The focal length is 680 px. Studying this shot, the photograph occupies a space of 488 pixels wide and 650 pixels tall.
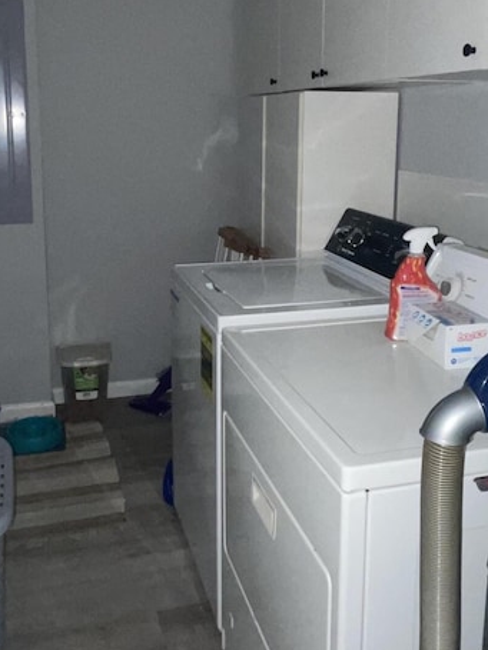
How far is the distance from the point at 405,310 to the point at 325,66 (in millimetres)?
967

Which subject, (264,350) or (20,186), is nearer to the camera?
(264,350)

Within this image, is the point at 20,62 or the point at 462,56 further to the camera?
the point at 20,62

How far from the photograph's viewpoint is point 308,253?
2510 mm

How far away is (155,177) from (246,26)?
34.2 inches

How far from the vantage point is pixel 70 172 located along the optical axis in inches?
127

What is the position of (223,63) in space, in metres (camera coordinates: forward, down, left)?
(3.27, -1.32, 0.10)

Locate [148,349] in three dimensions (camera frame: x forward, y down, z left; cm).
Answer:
(358, 11, 50)

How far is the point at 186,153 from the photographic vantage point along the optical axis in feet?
11.0

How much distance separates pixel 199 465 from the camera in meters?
2.08

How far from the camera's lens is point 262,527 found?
60.7 inches

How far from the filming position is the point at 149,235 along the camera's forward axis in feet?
11.2

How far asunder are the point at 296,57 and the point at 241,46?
745 millimetres

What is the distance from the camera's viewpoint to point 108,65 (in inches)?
123

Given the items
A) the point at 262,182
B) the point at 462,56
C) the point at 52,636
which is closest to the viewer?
the point at 462,56

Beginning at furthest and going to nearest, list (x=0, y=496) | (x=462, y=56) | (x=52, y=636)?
(x=52, y=636) > (x=0, y=496) > (x=462, y=56)

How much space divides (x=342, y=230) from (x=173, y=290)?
0.65 m

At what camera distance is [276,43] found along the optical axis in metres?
2.59

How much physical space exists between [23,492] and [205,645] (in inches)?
41.5

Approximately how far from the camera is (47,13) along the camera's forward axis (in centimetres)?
300

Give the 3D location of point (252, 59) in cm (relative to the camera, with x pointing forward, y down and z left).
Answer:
(290, -119, -4)

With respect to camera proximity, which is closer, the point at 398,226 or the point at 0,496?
the point at 0,496

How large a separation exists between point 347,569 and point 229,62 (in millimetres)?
2751
